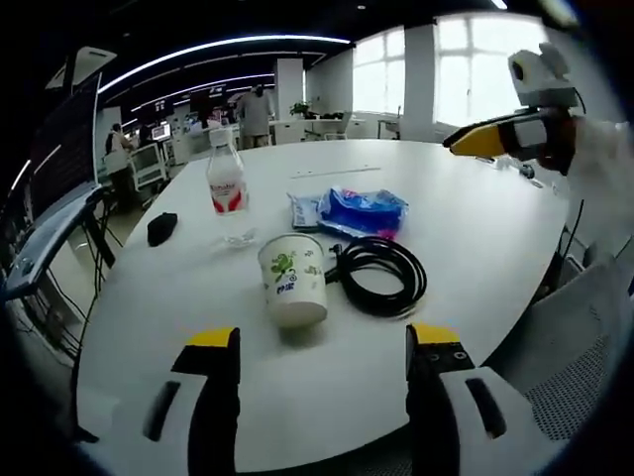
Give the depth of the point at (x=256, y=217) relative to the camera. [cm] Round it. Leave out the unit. 38
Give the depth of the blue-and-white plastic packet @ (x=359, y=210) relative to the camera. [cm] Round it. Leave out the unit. 33
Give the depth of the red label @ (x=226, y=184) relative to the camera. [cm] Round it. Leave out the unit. 24
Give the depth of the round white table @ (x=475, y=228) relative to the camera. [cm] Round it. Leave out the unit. 35
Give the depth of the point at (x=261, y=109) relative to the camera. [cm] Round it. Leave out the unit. 229
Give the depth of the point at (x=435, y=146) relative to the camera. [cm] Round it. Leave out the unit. 123
